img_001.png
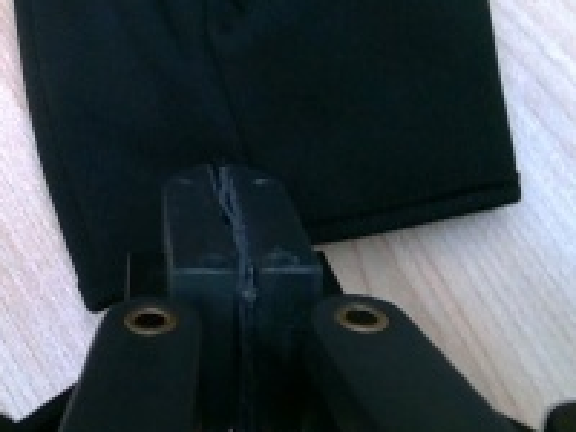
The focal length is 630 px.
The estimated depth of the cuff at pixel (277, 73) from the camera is 120 mm.
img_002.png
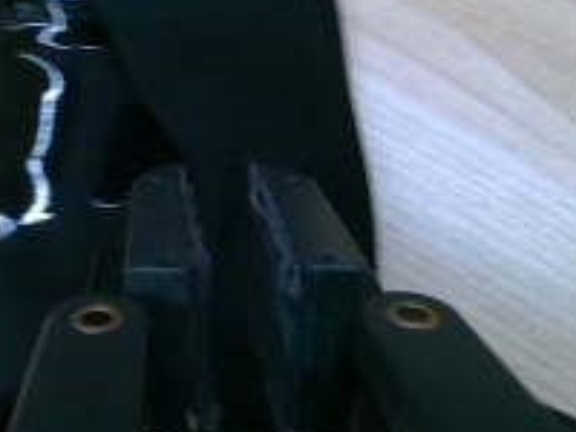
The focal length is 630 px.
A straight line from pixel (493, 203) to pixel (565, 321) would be 29 mm long.
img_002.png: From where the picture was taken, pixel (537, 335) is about 153 mm away.
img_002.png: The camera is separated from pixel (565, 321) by 153 mm.
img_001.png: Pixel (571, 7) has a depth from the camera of 145 mm.
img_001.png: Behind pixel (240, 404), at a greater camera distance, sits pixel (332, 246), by 40 mm.
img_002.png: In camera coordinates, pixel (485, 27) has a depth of 167 mm.
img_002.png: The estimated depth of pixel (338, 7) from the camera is 166 mm.
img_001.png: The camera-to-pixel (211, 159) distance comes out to 121 mm.
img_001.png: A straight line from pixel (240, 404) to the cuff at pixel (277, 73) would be 64 mm long.
